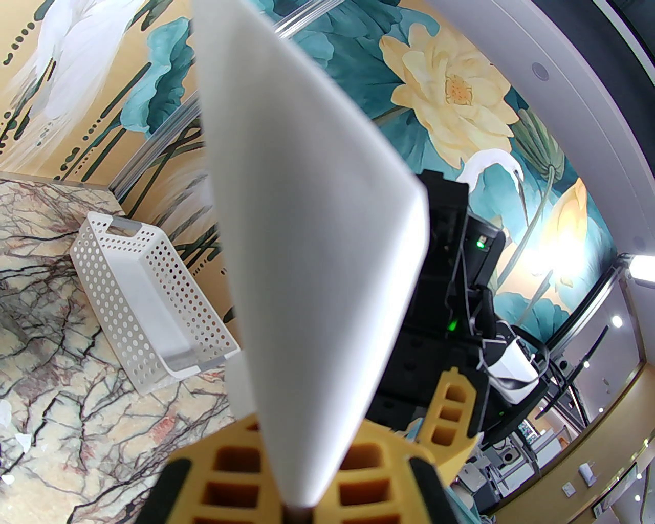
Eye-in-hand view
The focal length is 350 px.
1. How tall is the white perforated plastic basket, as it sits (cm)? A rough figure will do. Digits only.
8
